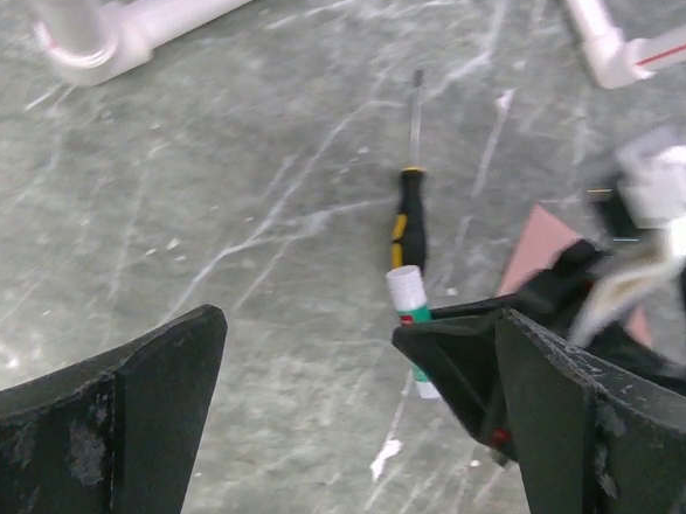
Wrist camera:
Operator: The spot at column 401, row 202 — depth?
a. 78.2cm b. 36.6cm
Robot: b
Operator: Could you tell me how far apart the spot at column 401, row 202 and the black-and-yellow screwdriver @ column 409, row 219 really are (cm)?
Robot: 1.6cm
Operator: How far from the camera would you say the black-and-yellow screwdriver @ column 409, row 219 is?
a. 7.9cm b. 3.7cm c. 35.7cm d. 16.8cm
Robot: c
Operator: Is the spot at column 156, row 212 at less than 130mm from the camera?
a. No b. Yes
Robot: a
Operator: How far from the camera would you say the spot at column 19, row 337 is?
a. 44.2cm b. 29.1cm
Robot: b
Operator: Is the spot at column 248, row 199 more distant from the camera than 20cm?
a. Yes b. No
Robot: a
